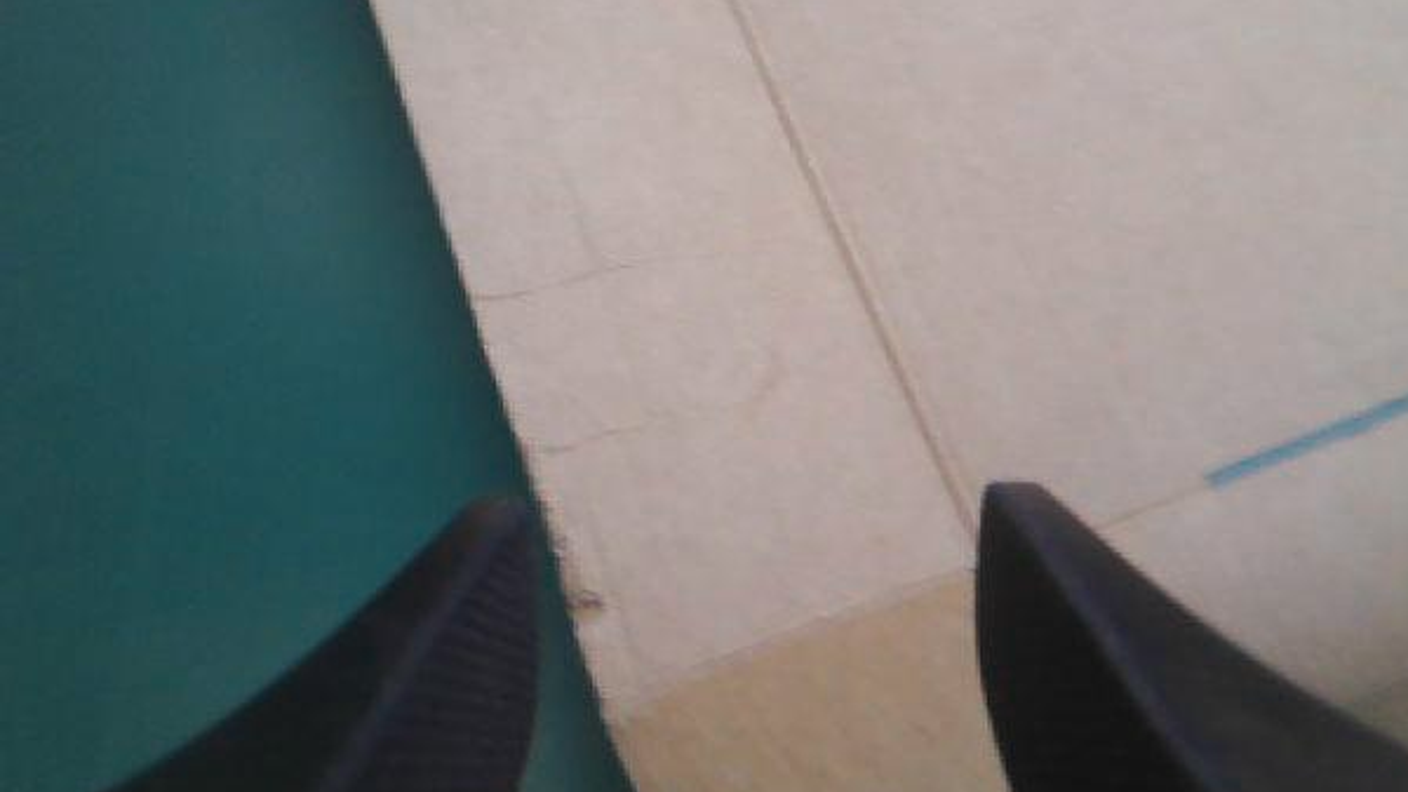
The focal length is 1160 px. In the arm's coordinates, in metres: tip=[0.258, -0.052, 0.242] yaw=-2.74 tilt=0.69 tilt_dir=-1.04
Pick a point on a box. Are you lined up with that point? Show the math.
Box: pixel (941, 113)
Going straight down, the gripper lands at: (829, 615)
Offset right in the image ≈ 0.037 m
Offset up in the image ≈ 0.134 m
Image right, in the arm's axes = (cos(yaw), sin(yaw)) = (cos(-2.74), sin(-2.74)) = (-0.920, -0.391)
Image up, in the arm's axes = (-sin(yaw), cos(yaw)) = (0.391, -0.920)
Move = offset right × image right + offset up × image up = 0.037 × (-0.920, -0.391) + 0.134 × (0.391, -0.920) = (0.018, -0.138) m
Target = tip + move = (0.258, -0.052) + (0.018, -0.138) = (0.276, -0.190) m
Length of the move = √(0.018² + (-0.138)²) = 0.139 m
Lined up (within 0.02 m)? 0.139 ≥ 0.02, so no
